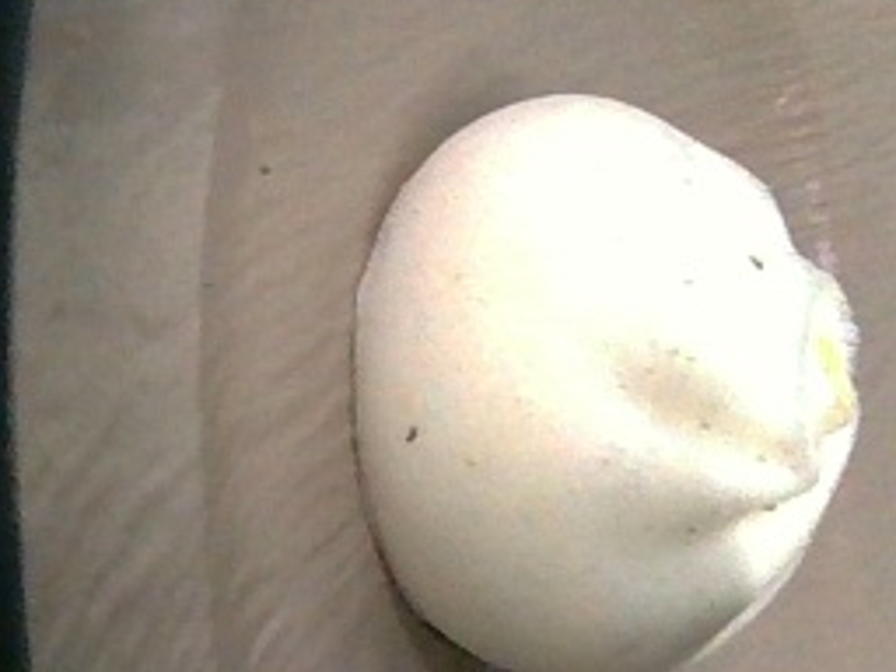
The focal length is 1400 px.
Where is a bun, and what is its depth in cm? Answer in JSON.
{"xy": [603, 379], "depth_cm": 11.2}
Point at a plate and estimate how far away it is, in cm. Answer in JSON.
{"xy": [183, 432], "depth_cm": 8.2}
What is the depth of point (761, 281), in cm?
11.7
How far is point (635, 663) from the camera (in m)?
0.122
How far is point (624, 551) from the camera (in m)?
0.114
